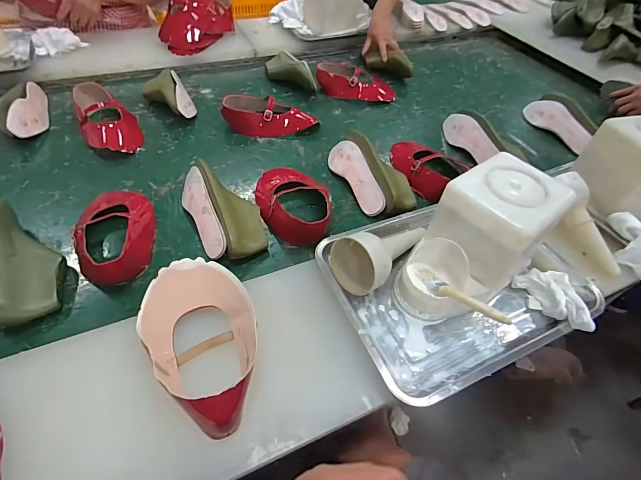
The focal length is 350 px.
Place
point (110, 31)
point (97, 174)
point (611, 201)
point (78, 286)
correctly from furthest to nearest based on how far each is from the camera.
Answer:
point (110, 31) → point (97, 174) → point (611, 201) → point (78, 286)

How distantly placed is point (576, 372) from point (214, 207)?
1349mm

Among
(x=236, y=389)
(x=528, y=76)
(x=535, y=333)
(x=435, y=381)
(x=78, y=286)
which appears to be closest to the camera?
(x=236, y=389)

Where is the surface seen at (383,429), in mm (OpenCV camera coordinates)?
(98, 298, 555)

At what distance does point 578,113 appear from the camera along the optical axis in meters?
0.963

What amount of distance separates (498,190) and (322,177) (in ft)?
1.358

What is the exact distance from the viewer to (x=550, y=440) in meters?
1.190

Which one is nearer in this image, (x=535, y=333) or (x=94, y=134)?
(x=535, y=333)

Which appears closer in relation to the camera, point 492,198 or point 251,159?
point 492,198

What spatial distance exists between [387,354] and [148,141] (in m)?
0.759

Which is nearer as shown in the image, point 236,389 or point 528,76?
point 236,389

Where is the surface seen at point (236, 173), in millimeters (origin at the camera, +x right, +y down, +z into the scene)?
(-192, -151, 801)

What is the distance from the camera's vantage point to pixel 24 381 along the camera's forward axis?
44.4 cm

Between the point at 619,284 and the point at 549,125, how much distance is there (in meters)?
0.614

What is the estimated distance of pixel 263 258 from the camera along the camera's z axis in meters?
0.664

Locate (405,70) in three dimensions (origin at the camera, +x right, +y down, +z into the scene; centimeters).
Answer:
(27.1, -54.4, 112.7)

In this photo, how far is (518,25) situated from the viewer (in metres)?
1.486

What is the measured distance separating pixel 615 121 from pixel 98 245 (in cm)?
100.5

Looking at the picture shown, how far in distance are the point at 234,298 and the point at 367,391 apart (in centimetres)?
21.8

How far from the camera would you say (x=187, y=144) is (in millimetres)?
869

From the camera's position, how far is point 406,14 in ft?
4.588

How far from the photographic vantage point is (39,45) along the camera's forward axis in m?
1.012

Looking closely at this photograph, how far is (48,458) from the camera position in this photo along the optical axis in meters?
0.407
